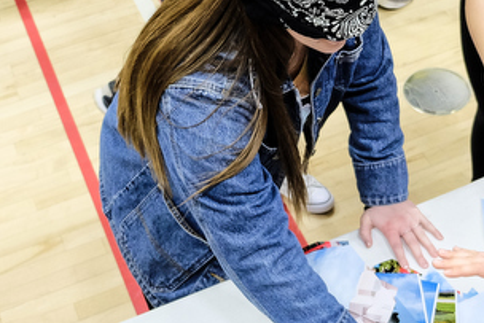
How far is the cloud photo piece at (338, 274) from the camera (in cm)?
147.4
